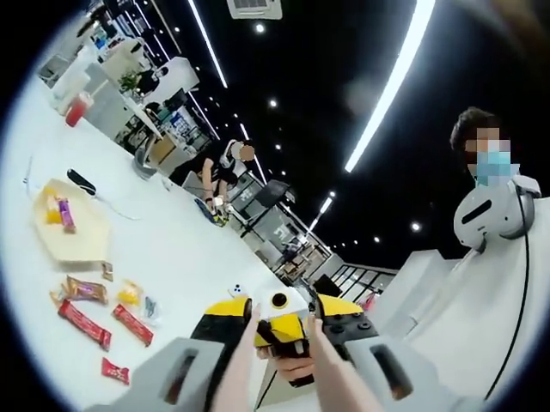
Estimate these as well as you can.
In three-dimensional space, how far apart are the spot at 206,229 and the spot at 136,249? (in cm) around 73.3 cm
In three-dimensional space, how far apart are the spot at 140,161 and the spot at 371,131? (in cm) around 208.3 cm
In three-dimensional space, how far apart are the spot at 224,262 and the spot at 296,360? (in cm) around 79.1 cm
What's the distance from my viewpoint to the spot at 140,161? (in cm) around 69.2 cm
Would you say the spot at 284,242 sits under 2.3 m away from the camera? no
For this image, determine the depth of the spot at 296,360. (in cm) around 18.4 cm
